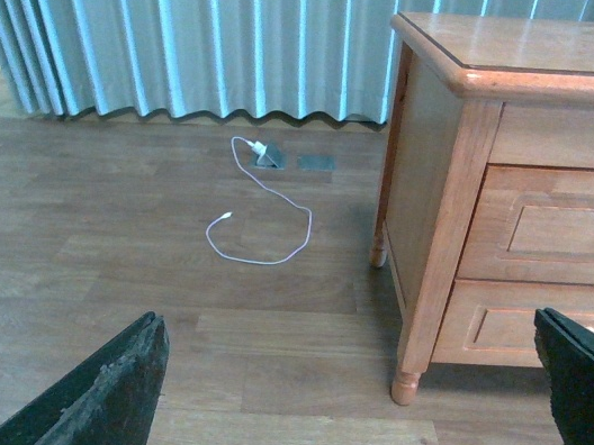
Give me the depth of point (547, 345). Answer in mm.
92
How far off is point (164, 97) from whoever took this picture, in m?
1.719
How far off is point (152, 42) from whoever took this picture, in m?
1.610
